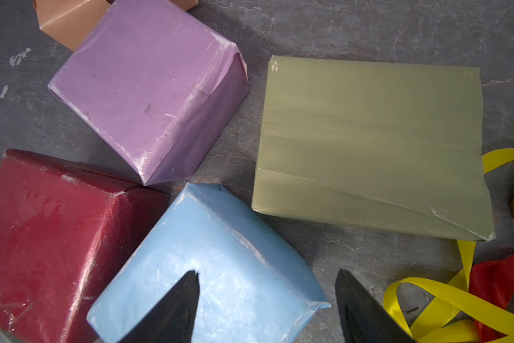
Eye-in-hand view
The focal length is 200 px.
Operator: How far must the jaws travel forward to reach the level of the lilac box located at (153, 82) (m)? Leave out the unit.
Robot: 0.122
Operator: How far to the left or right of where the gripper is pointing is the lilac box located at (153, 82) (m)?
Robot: left 0.099
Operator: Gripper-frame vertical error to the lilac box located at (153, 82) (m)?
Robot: up 0.075
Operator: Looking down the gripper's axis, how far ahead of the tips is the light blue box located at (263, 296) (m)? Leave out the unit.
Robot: 0.025
